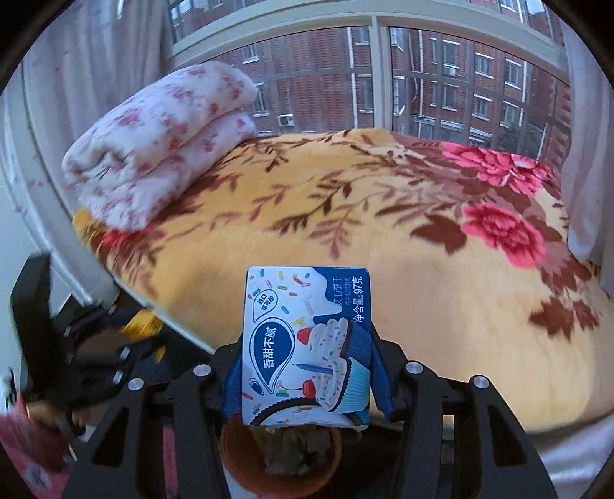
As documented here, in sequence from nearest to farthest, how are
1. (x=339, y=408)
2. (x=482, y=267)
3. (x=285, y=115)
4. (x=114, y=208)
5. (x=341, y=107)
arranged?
(x=339, y=408) < (x=482, y=267) < (x=114, y=208) < (x=341, y=107) < (x=285, y=115)

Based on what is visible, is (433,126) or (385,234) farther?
(433,126)

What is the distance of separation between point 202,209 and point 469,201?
0.57m

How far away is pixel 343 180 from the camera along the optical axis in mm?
466

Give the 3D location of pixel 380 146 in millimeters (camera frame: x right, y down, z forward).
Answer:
(197, -332, 574)

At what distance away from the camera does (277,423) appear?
0.08 metres

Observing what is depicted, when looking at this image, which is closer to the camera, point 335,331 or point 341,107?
point 335,331

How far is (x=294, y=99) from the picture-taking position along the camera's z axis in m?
0.73

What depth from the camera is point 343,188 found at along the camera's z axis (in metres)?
0.45

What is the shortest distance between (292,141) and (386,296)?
603 millimetres

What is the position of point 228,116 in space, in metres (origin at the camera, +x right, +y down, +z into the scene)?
(-0.258, -0.478, 0.609)

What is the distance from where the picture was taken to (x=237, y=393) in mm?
78

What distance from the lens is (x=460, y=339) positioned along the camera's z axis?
0.21 metres

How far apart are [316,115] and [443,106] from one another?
1.504 ft

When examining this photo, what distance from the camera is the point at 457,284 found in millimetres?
274

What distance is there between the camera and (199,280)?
0.31 metres

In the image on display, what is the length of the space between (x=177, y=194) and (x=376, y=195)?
0.47 meters

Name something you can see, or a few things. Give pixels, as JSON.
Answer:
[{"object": "window", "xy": [380, 77]}]
